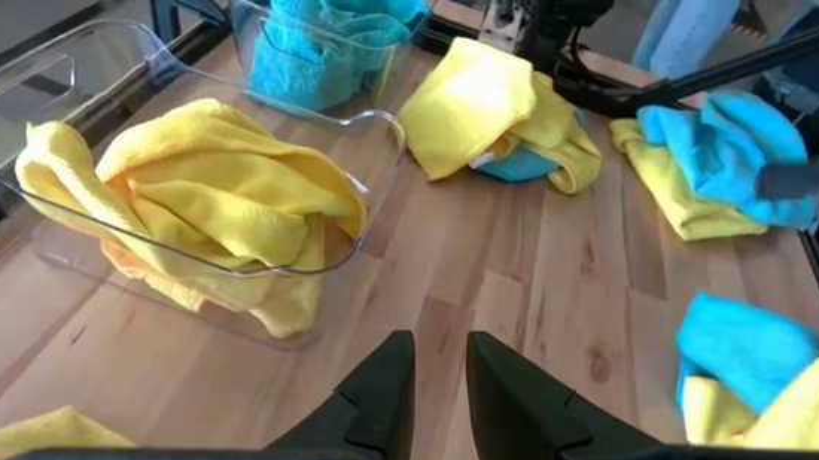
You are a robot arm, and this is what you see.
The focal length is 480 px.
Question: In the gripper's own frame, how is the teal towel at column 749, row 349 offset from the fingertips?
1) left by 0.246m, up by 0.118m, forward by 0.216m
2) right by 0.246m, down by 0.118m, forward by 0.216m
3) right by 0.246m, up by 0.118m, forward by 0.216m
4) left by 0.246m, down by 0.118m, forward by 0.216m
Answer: 2)

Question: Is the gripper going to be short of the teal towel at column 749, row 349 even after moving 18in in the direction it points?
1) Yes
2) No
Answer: 2)

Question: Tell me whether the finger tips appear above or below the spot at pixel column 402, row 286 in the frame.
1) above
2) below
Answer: 2)

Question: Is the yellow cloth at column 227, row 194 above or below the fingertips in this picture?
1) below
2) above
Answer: 2)

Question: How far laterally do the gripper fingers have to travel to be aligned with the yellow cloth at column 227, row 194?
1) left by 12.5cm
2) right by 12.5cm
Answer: 1)

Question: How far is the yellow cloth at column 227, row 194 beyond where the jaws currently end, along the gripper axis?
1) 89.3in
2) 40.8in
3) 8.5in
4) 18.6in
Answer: 3)

